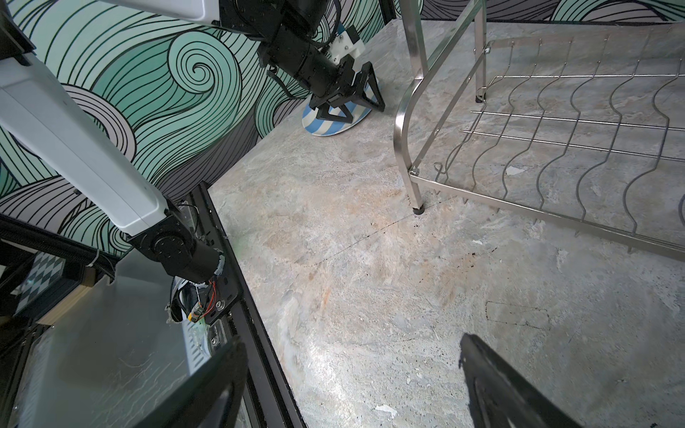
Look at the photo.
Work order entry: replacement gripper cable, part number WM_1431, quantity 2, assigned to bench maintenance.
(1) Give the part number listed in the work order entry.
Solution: WM_1431
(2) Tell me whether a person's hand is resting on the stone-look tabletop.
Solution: No, there is no person's hand on the tabletop.
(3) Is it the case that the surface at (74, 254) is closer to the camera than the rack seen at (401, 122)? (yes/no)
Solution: No
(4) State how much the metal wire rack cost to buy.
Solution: I can't tell the rack's price from a photo.
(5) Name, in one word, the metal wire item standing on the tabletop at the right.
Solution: Rack
